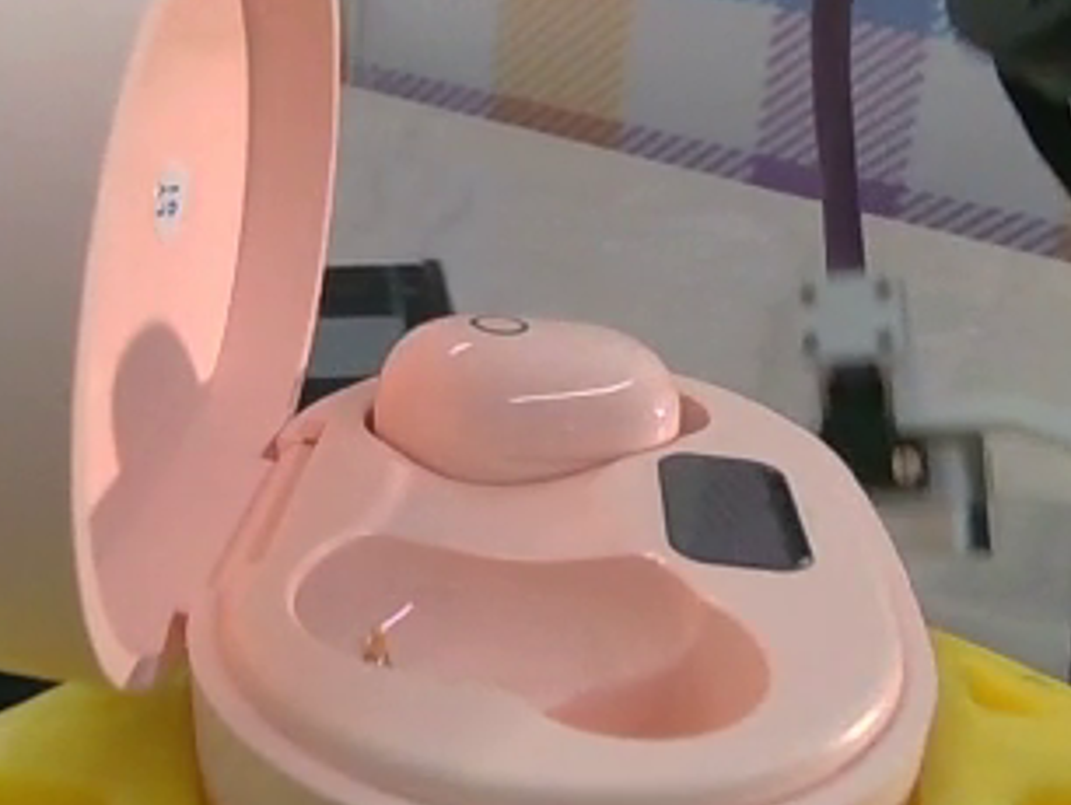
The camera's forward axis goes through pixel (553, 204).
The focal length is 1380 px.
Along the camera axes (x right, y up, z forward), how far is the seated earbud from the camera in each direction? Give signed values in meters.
(-0.004, -0.012, 0.087)
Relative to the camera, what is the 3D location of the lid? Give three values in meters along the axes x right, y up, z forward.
(-0.026, -0.009, 0.094)
